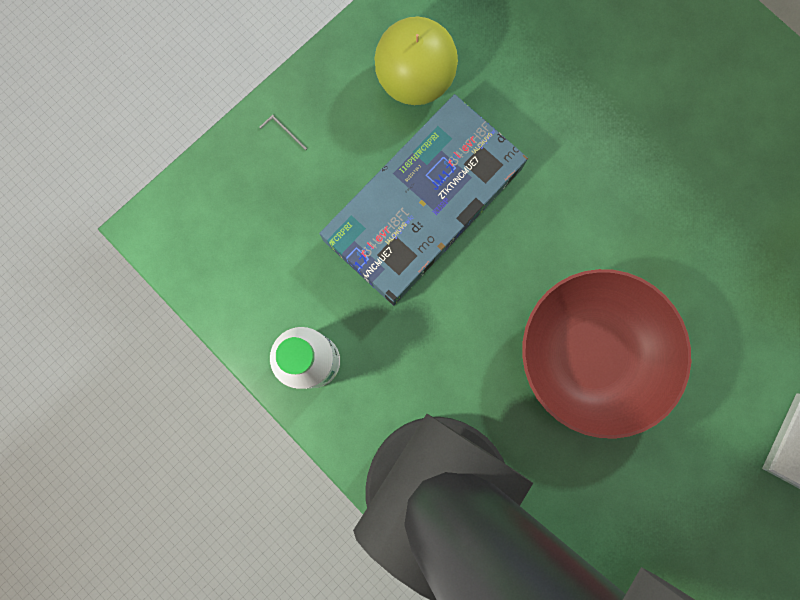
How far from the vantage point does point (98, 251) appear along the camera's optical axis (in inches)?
56.13

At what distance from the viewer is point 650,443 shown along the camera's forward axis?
61.1 centimetres

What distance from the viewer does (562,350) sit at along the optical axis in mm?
619

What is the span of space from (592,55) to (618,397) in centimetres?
35.5

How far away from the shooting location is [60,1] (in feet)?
4.945

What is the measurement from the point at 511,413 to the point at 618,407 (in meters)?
0.101

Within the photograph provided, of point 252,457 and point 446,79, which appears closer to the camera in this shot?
point 446,79

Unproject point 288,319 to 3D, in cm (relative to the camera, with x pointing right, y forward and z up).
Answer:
(-11.1, 62.7, -1.9)

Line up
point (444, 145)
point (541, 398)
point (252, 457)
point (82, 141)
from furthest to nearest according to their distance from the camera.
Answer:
1. point (82, 141)
2. point (252, 457)
3. point (444, 145)
4. point (541, 398)

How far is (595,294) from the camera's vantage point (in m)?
0.613

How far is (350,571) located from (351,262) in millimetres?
955

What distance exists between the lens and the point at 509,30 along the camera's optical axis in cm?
66.8

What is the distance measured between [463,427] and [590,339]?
0.156m

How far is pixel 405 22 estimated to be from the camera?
23.45 inches

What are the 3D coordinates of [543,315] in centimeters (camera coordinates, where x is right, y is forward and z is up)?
(13.7, 60.2, -1.5)

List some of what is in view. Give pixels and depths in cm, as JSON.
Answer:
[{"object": "box", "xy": [423, 199], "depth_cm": 60.7}, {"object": "bottle", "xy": [304, 358], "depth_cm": 50.7}]

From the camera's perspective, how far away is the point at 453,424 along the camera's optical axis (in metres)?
0.579

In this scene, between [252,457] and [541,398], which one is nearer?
[541,398]
